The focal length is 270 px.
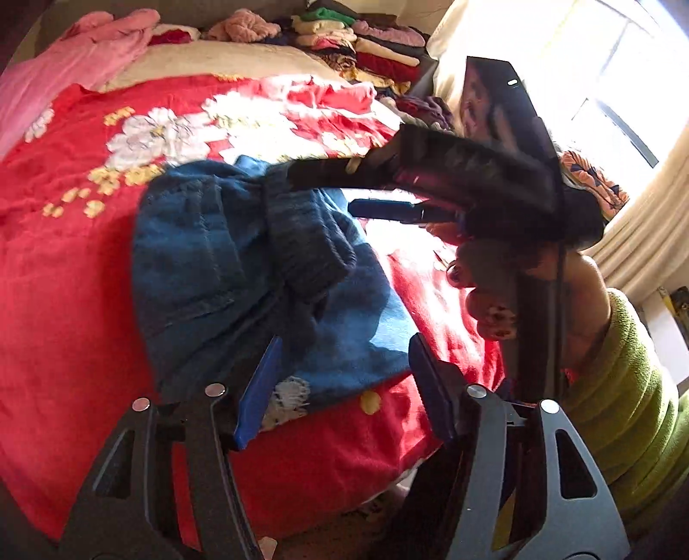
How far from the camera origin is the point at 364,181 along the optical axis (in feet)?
0.36

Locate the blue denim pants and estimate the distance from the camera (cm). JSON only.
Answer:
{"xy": [241, 266], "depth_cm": 14.5}

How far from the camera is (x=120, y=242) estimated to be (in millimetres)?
159

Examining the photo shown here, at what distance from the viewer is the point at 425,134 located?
0.264 ft

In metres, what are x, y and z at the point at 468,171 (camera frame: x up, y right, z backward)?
(0.039, 0.047, -0.087)

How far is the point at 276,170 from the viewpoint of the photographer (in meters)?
0.18

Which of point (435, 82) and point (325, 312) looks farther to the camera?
point (435, 82)

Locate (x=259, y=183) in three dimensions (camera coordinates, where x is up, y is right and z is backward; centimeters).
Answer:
(6.6, -6.0, -17.5)

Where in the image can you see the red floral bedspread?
(65,301)

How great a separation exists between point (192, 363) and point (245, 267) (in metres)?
0.06

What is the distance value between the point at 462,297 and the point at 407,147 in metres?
0.23

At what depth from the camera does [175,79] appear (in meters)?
0.34

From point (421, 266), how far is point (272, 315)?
0.581 ft

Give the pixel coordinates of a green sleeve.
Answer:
(623, 387)

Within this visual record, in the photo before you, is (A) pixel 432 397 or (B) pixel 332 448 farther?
(B) pixel 332 448

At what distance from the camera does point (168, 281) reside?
0.13 m

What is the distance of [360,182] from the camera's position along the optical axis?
11.3 centimetres

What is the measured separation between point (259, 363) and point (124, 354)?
0.11 m

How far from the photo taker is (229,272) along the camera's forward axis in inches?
5.51

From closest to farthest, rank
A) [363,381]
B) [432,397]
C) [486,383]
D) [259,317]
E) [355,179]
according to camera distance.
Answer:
[432,397] → [355,179] → [259,317] → [363,381] → [486,383]
